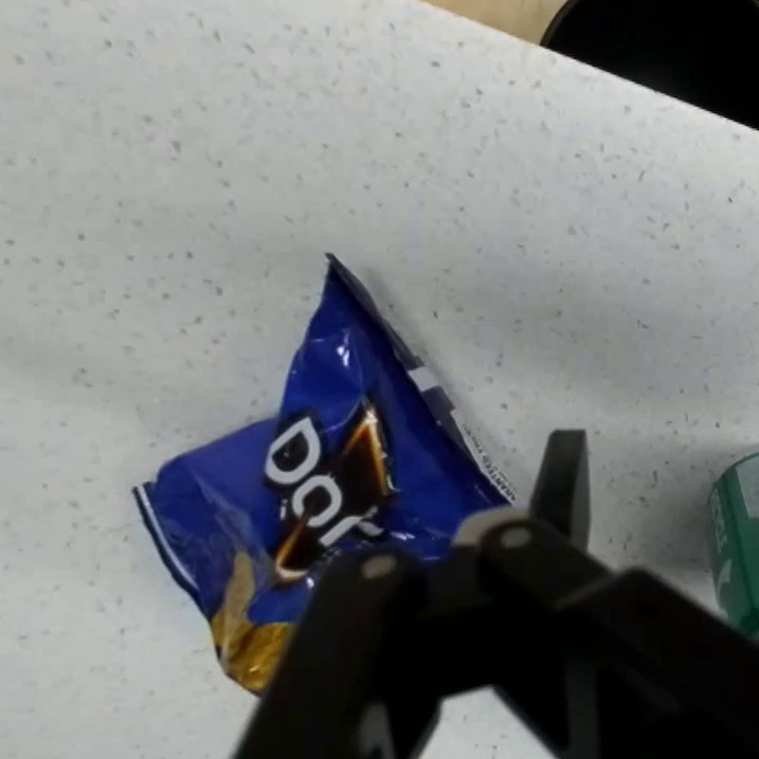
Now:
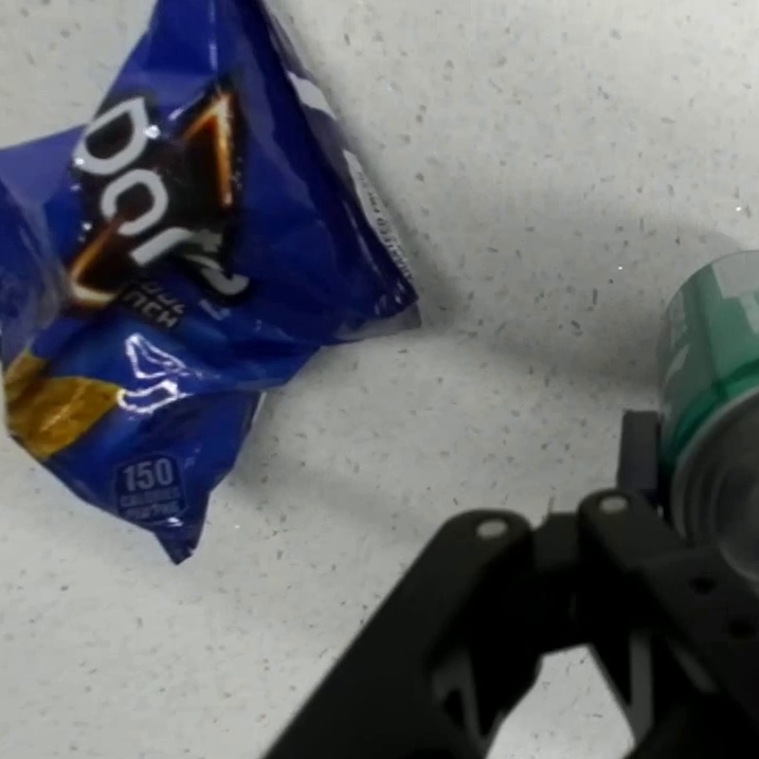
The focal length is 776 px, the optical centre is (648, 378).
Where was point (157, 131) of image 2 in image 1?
[326, 444]
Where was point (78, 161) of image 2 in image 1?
[270, 474]
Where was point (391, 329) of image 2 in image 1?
hidden
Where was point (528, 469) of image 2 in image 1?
hidden
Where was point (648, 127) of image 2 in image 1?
[681, 345]
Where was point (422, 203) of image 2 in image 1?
[508, 426]
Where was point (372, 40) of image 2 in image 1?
[455, 312]
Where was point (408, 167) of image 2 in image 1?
[493, 400]
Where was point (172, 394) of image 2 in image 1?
hidden
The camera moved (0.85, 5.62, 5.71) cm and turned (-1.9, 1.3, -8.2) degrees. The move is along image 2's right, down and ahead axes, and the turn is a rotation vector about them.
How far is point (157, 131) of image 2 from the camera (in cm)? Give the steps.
Match in image 1: (326, 444)
Lens distortion: small
With the camera's turn undone = (326, 444) rotated by (1.9, -1.3, 8.2) degrees = (301, 371)
Disparity in y = 371 - 131 = 240 px
Pixels from centre = 371 - 378 = -7 px
Depth = (focal length * move down - pixels from centre * move ahead) / disparity = (776 * 5.62 - (-7) * 5.71) / 240 = (4361.12 - (-39.97)) / 240 = 4401.09 / 240 = 18.3 cm
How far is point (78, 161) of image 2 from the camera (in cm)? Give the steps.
Match in image 1: (270, 474)
Lens distortion: small
With the camera's turn undone = (270, 474) rotated by (1.9, -1.3, 8.2) degrees = (241, 392)
Disparity in y = 392 - 161 = 231 px
Pixels from centre = 392 - 378 = 14 px
Depth = (focal length * move down - pixels from centre * move ahead) / disparity = (776 * 5.62 - 14 * 5.71) / 231 = (4361.12 - 79.94) / 231 = 4281.18 / 231 = 18.5 cm
